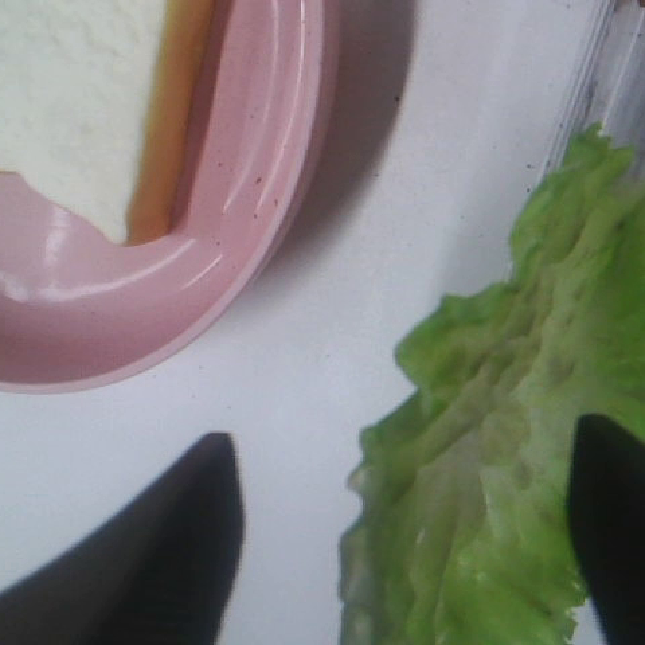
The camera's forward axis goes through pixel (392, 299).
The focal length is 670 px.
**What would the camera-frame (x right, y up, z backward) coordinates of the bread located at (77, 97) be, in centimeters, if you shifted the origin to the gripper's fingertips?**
(-8.0, 8.2, -5.0)

